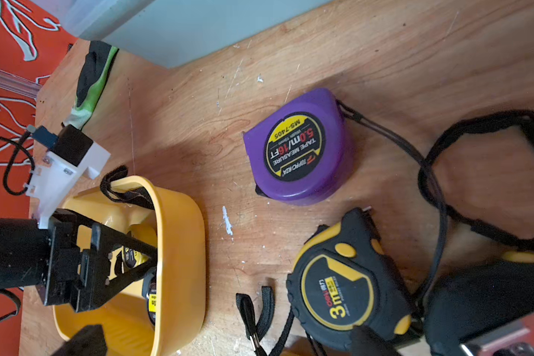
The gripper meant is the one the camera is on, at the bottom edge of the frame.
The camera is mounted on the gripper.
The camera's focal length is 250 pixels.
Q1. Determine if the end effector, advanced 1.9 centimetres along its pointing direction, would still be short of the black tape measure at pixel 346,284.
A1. Yep.

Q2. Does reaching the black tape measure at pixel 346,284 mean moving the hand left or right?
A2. Right.

